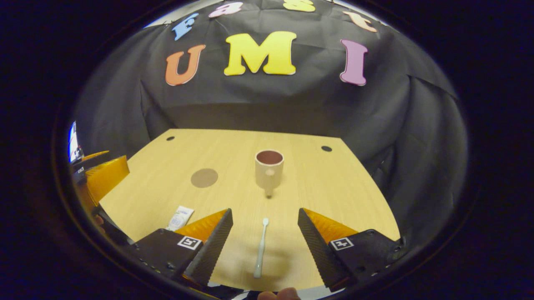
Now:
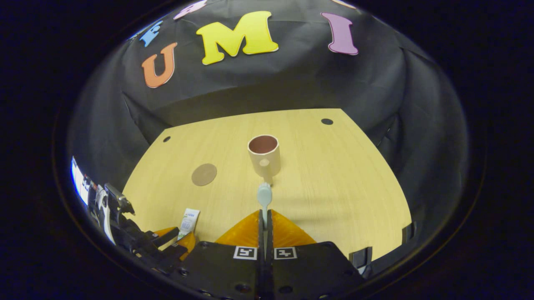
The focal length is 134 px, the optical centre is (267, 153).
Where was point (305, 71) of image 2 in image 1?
[315, 99]
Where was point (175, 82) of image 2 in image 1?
[193, 85]
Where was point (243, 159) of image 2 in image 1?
[245, 170]
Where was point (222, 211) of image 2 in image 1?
hidden
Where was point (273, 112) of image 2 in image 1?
[278, 133]
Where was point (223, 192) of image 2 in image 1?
[221, 197]
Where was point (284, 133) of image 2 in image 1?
[286, 154]
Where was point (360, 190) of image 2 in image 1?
[352, 209]
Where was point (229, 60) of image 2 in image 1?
[248, 75]
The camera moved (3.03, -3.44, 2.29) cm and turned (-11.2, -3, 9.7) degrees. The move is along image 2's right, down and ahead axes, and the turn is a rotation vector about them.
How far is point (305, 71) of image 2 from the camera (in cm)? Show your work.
Match in image 1: (315, 99)
Lens distortion: too large to triangulate
Estimated depth ≈ 47.3 cm
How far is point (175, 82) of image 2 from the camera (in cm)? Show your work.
Match in image 1: (193, 85)
Lens distortion: too large to triangulate
Estimated depth ≈ 48.0 cm
